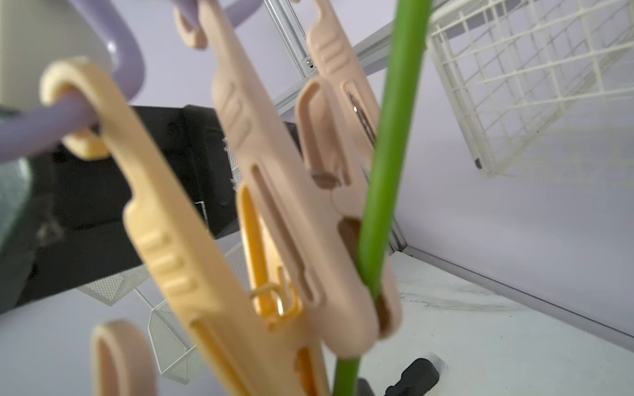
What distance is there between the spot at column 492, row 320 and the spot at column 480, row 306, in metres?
roughly 0.032 m
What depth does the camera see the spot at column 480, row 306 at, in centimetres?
It's roughly 48.2 cm from the lens.
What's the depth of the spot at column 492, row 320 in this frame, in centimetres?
Around 45.2 cm.
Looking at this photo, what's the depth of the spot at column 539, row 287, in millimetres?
444 mm from the camera.
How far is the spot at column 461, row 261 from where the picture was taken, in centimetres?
57.9 cm from the camera.
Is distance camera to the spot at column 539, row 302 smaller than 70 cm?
Yes.
